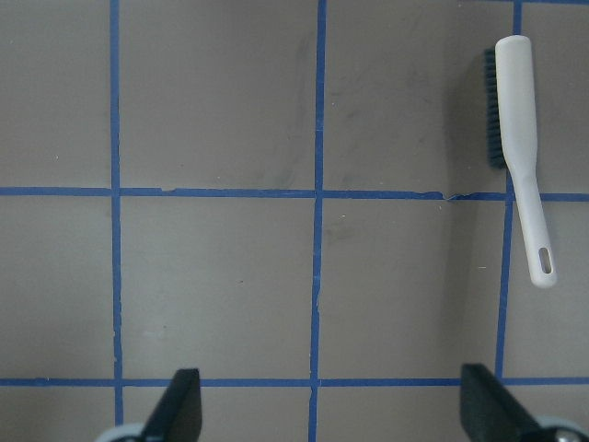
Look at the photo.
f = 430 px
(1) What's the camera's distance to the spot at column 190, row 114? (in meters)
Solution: About 0.509 meters.
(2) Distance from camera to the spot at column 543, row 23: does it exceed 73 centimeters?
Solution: No.
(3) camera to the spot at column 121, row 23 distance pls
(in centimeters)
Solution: About 49.6 centimeters.
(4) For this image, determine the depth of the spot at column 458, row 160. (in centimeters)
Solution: About 52.6 centimeters.
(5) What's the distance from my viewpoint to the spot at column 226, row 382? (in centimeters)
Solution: About 54.1 centimeters.
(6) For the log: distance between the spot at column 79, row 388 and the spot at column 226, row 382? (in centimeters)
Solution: About 18.5 centimeters.
